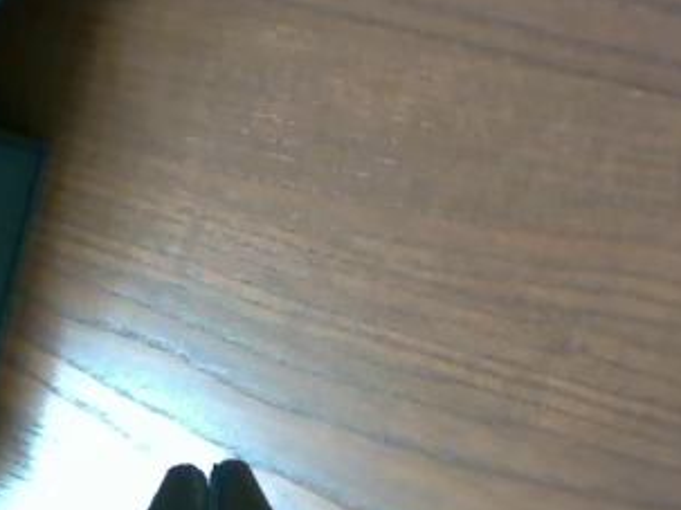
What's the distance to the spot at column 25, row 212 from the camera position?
299 millimetres
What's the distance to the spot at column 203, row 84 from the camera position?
291 millimetres
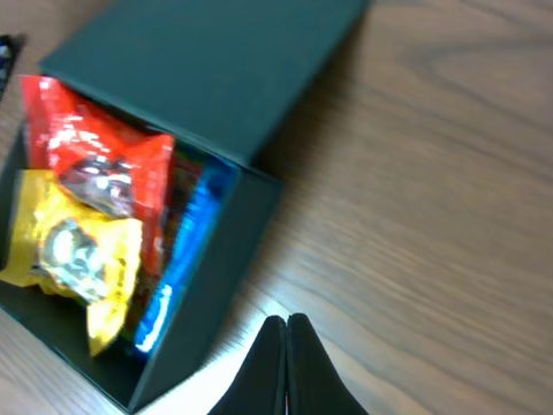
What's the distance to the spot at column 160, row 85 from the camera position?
266 millimetres
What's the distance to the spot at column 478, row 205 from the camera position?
256 millimetres
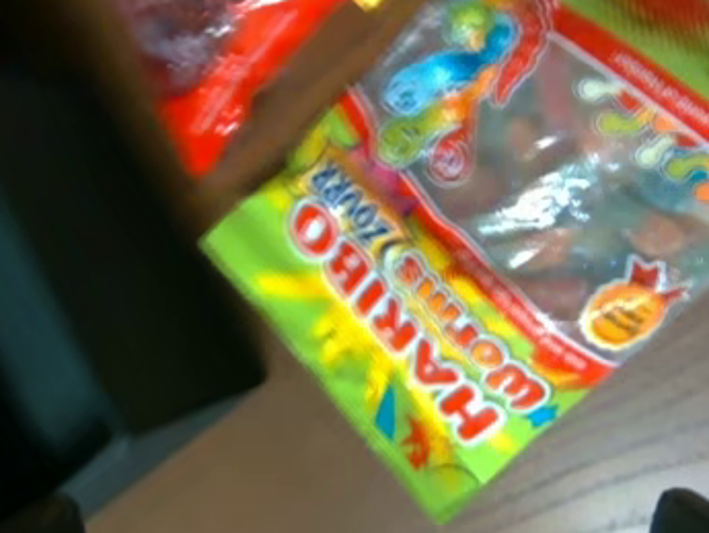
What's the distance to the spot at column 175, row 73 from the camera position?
266 millimetres
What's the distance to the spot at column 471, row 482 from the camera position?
246 millimetres
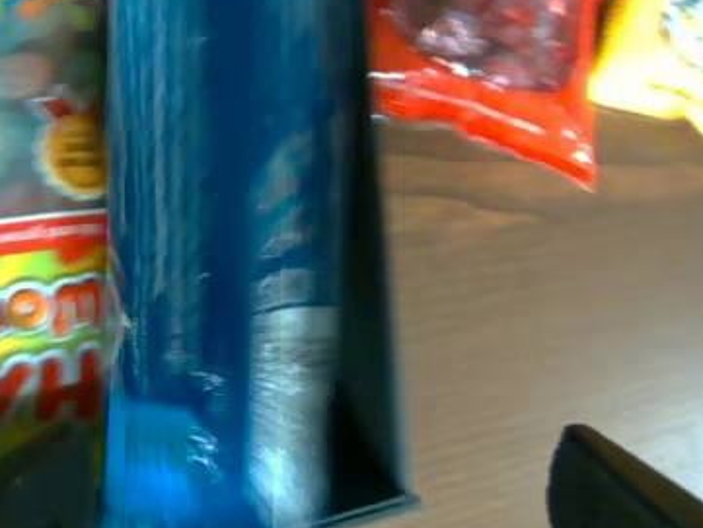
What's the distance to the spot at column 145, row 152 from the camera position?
161 millimetres
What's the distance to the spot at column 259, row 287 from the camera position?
165 millimetres
